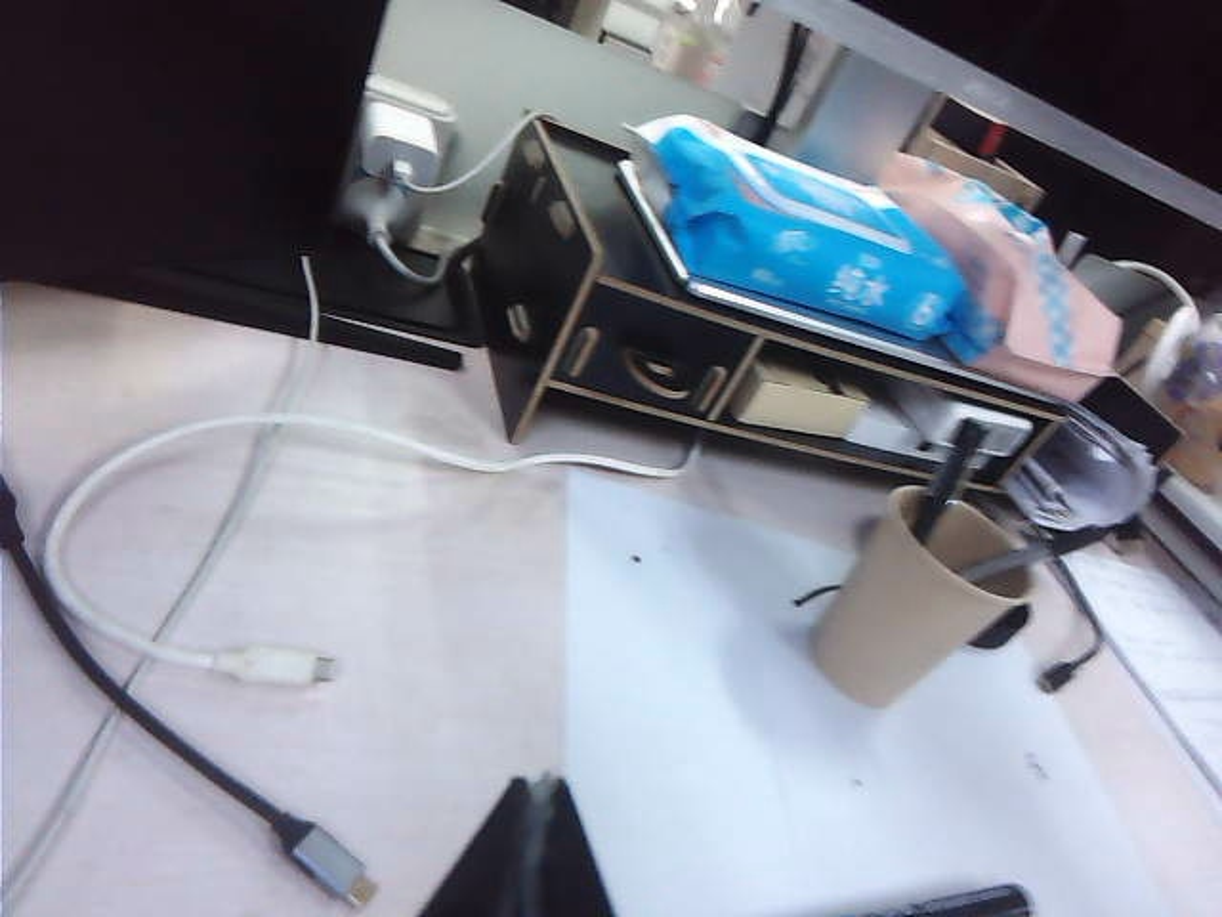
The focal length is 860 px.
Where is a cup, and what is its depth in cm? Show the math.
Position in the image: (902, 612)
Opposite edges: (869, 703), (977, 512)
Size in pixels = √((977 − 869)² + (703 − 512)²) = 219 px
Physical size ≈ 10.9 cm
Distance = focal length × physical size / size in pixels = 860 × 10.9 / 219 = 42.8 cm
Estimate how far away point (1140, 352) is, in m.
0.845
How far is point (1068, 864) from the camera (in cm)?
40.8
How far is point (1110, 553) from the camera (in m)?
0.717
